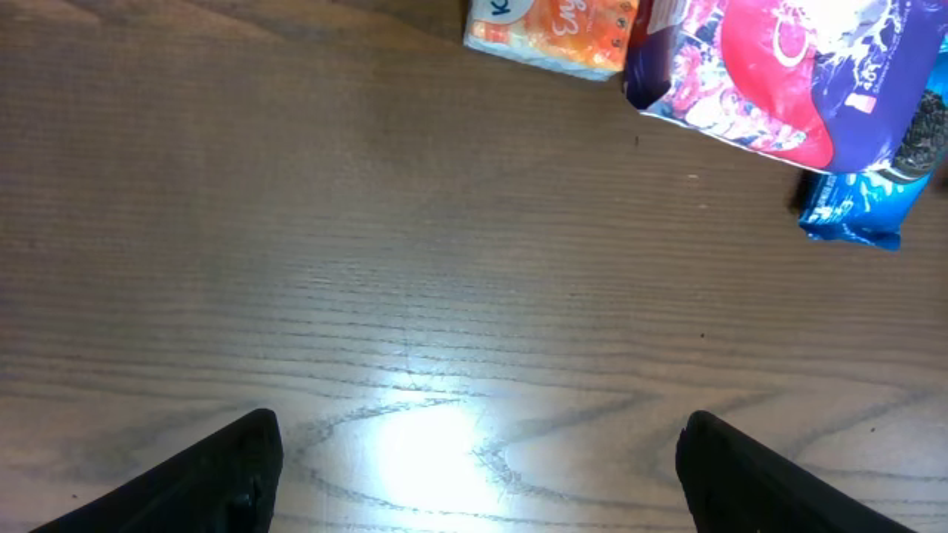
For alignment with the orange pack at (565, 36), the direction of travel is right.
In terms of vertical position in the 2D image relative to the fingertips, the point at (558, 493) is further down.
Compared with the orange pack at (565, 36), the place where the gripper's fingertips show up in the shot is lower.
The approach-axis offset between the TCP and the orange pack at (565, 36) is 163 mm.
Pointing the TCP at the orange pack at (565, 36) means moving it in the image up.
